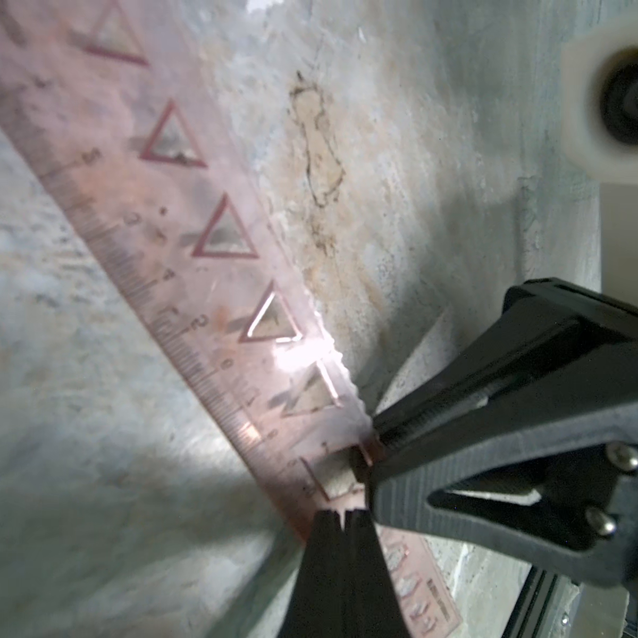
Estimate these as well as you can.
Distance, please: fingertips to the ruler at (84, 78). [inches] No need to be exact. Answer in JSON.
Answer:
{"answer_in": 4}
